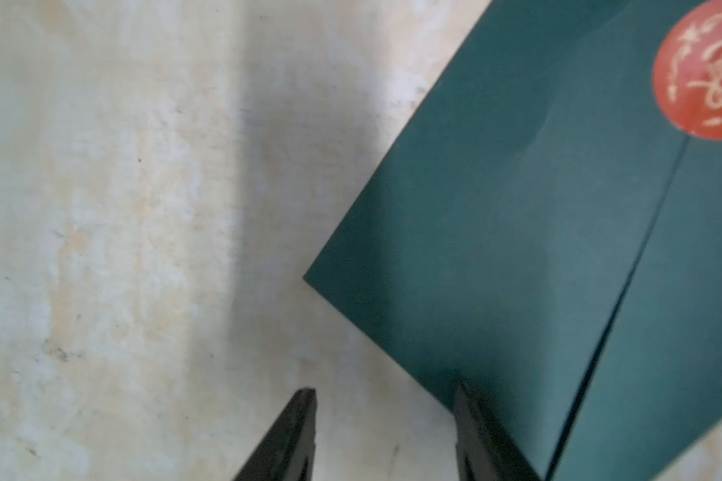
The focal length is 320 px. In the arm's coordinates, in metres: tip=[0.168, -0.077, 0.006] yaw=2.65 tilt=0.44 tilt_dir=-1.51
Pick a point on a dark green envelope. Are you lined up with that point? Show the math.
Dark green envelope: at (477, 259)
Spot straight below the gripper: (382, 390)
Error right in the picture ≈ 0.029 m
Error up in the picture ≈ 0.042 m
Picture right, in the arm's axes = (cos(yaw), sin(yaw)) = (cos(2.65), sin(2.65)) = (-0.882, 0.472)
Picture up, in the arm's axes = (-sin(yaw), cos(yaw)) = (-0.472, -0.882)
Move = error right · picture right + error up · picture up = 0.029 · (-0.882, 0.472) + 0.042 · (-0.472, -0.882) = (-0.045, -0.023) m
New position = tip + move = (0.168, -0.077) + (-0.045, -0.023) = (0.123, -0.100) m
Distance to move = √((-0.045)² + (-0.023)²) = 0.051 m
Lined up (within 0.02 m)? 0.051 ≥ 0.02, so no
